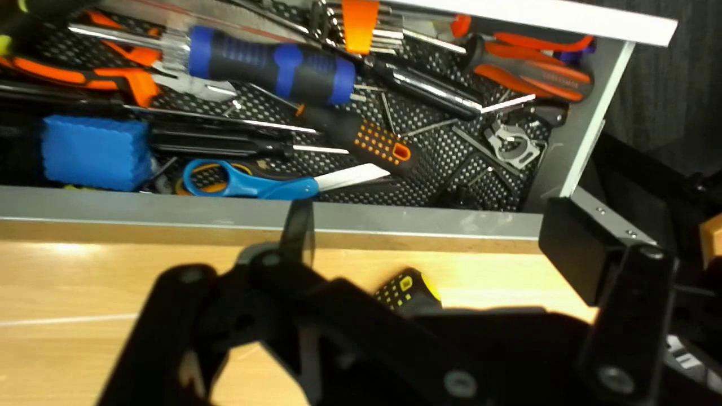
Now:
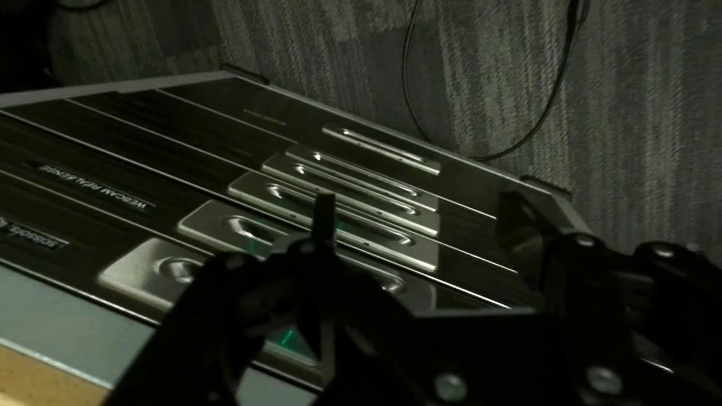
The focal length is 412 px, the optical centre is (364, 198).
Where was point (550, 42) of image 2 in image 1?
out of view
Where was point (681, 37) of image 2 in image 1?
out of view
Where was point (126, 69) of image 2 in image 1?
out of view
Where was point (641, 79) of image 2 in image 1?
out of view
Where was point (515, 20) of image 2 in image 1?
out of view
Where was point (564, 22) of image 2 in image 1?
out of view
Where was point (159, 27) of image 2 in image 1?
out of view
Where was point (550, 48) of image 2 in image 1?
out of view
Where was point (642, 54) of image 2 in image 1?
out of view
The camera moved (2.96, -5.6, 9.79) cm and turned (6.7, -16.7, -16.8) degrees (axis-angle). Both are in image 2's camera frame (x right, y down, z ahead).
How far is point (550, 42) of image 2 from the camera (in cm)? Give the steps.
Same point in image 1: out of view, so can't triangulate
Depth ≈ 89.1 cm
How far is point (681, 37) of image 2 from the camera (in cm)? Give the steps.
Same point in image 1: out of view, so can't triangulate
Depth ≈ 84.6 cm
